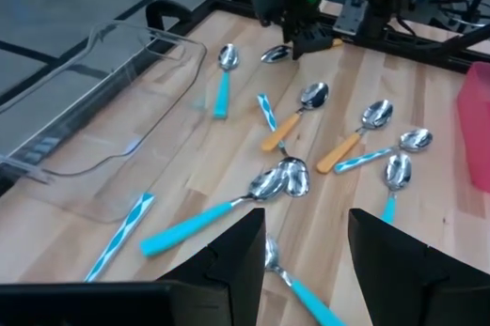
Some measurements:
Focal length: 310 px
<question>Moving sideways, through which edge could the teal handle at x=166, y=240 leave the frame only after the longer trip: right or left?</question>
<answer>right</answer>
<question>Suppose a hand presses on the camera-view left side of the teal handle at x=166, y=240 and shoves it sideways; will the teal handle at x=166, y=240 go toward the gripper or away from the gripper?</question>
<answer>toward the gripper</answer>
